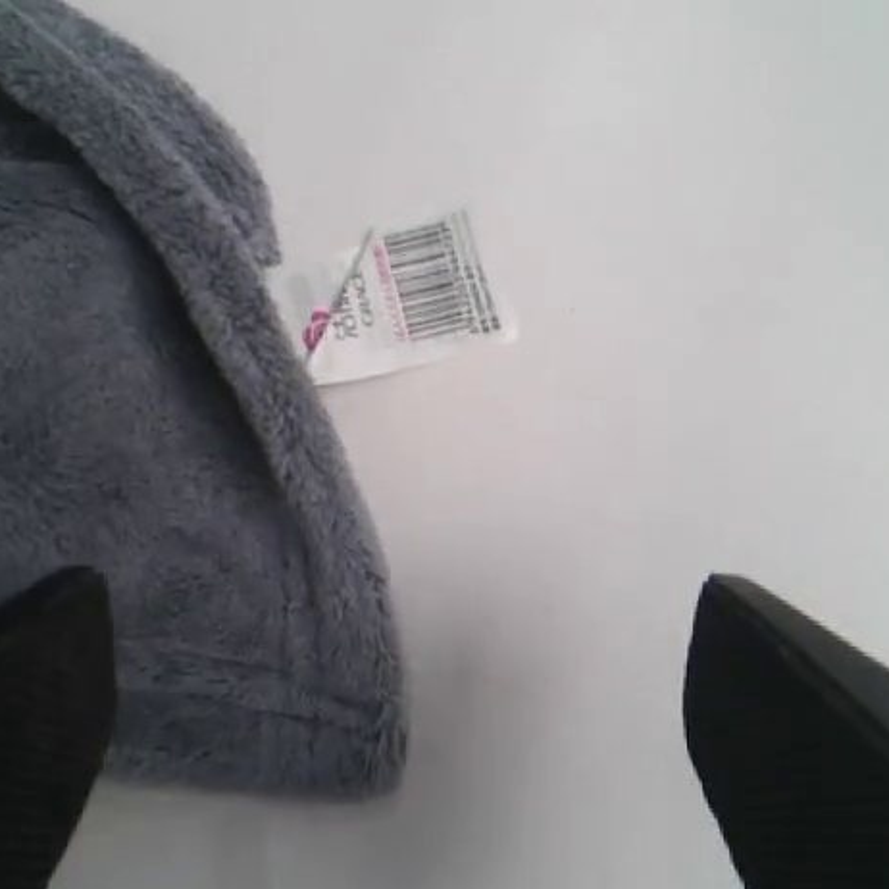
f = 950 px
The white tag at column 397, row 303 appears at a camera distance of 18 cm.
The gripper, to aim squarely at the white tag at column 397, row 303, must move in the image up.
